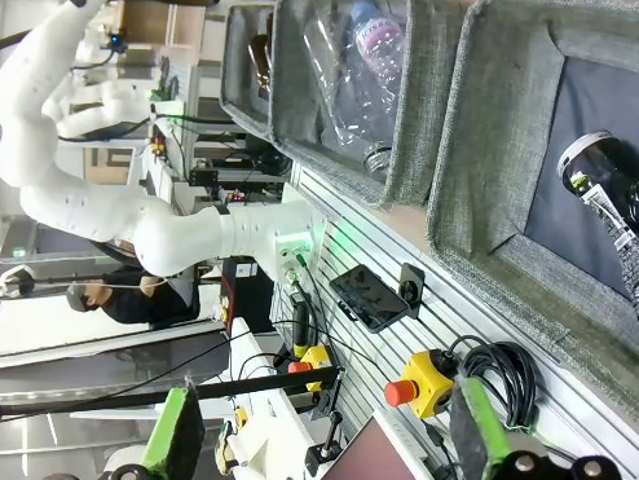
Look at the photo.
The dented black-and-silver can at pixel (x=631, y=230) nearer to the lens than the basket at pixel (x=496, y=148)? Write 1 for yes and 0 for no. Answer: 1
The surface at (x=264, y=419) nearer to the lens than the surface at (x=492, y=3)? Write 1 for yes and 0 for no. Answer: 0
The surface at (x=521, y=17) nearer to the lens than the surface at (x=154, y=321)? Write 1 for yes and 0 for no. Answer: 1
The surface at (x=555, y=82) nearer to the lens than the surface at (x=149, y=159)? Write 1 for yes and 0 for no. Answer: 1
At what distance from the camera does the surface at (x=309, y=304) appear? Answer: 105.0 cm
What is the direct line distance between the basket at pixel (x=496, y=148) and the dented black-and-silver can at pixel (x=631, y=230)? Answer: 15.8 cm
